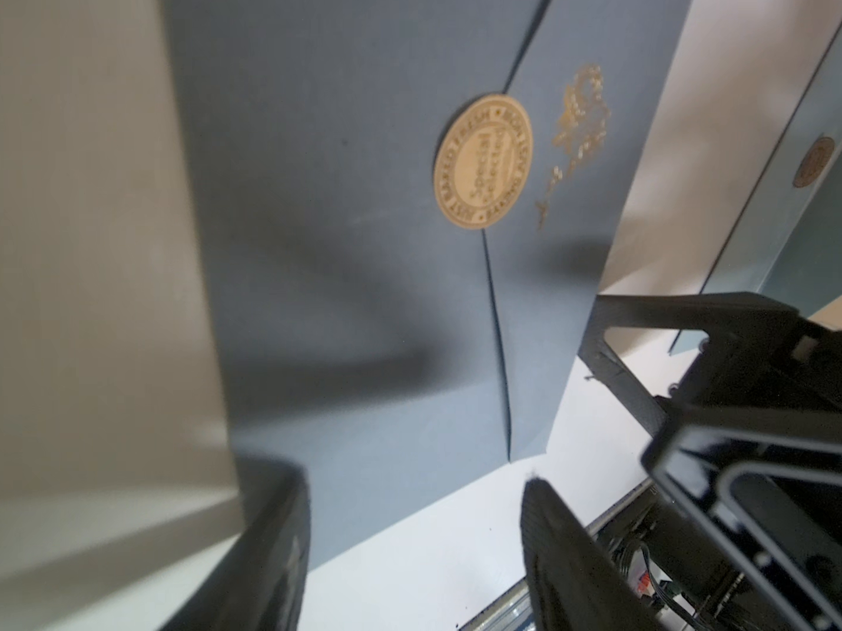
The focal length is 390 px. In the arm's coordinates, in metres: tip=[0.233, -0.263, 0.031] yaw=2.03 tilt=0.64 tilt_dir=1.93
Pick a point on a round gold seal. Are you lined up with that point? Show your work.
Round gold seal: pixel (483, 163)
Spot straight below the gripper: (375, 442)
Error right in the picture ~ 0.028 m
Error up in the picture ~ 0.069 m
Picture right, in the arm's axes = (cos(yaw), sin(yaw)) = (cos(2.03), sin(2.03)) = (-0.443, 0.896)
Picture up, in the arm's axes = (-sin(yaw), cos(yaw)) = (-0.896, -0.443)
Move = error right * picture right + error up * picture up = 0.028 * (-0.443, 0.896) + 0.069 * (-0.896, -0.443) = (-0.074, -0.005) m
Goal = tip + move = (0.233, -0.263) + (-0.074, -0.005) = (0.159, -0.268) m
Length of the move = sqrt((-0.074)**2 + (-0.005)**2) = 0.074 m
Lined up (within 0.02 m)? 0.074 >= 0.02, so no
